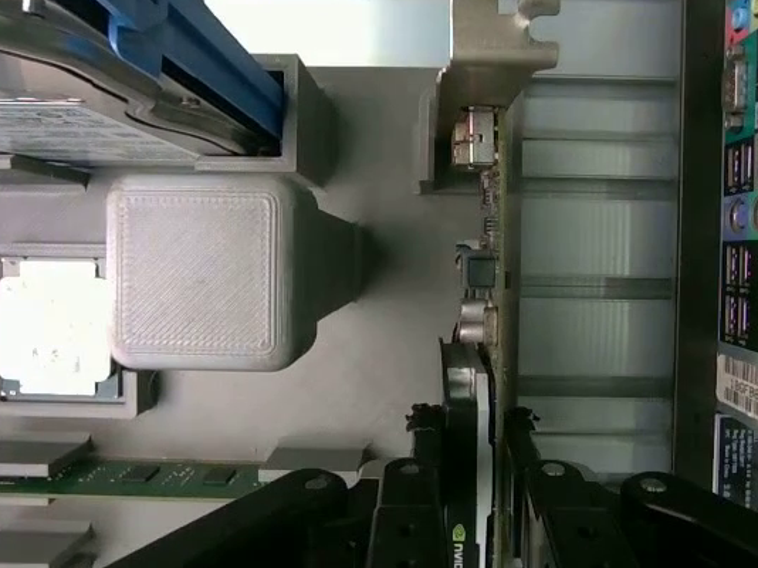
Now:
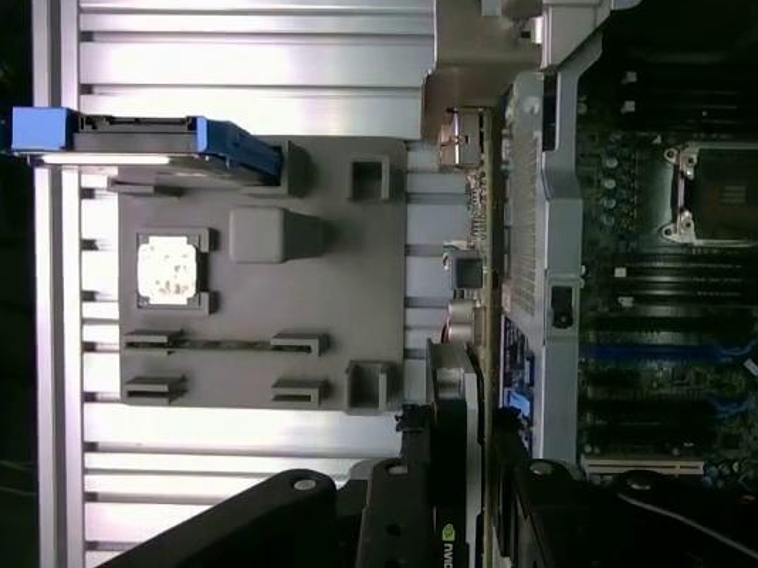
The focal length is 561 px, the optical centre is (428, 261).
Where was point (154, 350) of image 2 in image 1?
[21, 495]
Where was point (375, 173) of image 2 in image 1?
hidden
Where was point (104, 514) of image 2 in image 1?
out of view
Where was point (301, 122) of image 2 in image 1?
[322, 43]
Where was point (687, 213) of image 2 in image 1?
out of view
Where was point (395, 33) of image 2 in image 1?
out of view
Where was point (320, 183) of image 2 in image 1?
[358, 158]
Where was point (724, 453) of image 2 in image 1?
out of view
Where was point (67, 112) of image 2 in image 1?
out of view
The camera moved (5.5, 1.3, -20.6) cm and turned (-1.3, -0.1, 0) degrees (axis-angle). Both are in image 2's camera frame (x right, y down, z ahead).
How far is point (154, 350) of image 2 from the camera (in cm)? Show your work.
In image 1: (21, 495)
Lens distortion: small
Without the rotation = (21, 495) rotated by (1.3, 0.1, 0) degrees = (26, 480)
Shift in y = 480 - 350 = 130 px
Pixels from centre = 480 - 261 = 219 px
Depth = (focal length * move down - pixels from centre * move ahead) / shift = (561 * 1.3 - 219 * (-20.6)) / 130 = (729.3 - (-4511.4)) / 130 = 5240.7 / 130 = 40.3 cm
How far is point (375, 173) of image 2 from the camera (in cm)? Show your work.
In image 1: hidden, so can't triangulate
Depth by eye: about 40.4 cm
